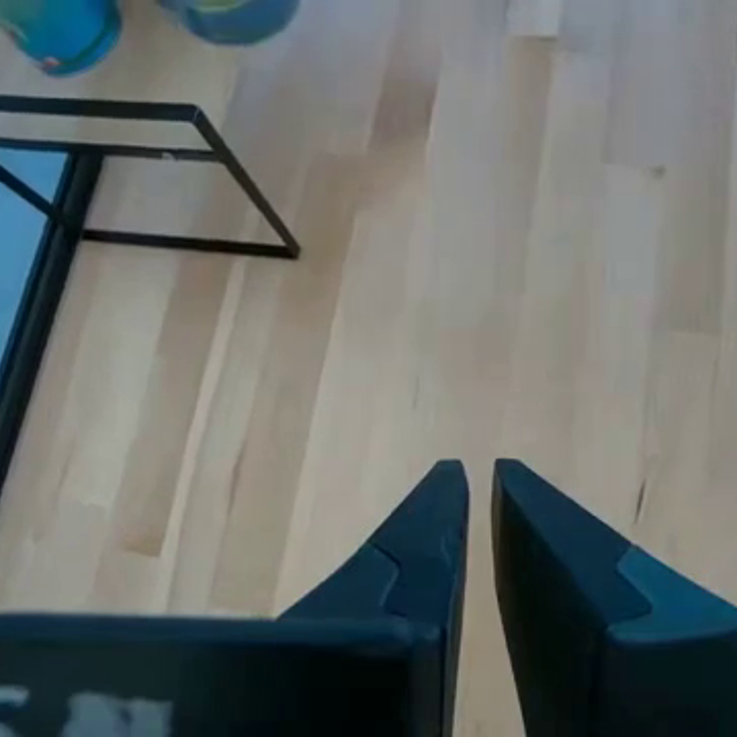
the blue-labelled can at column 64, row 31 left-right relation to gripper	left
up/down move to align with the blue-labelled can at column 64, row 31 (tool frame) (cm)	up by 11.6
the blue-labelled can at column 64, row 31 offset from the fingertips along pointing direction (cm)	34.9
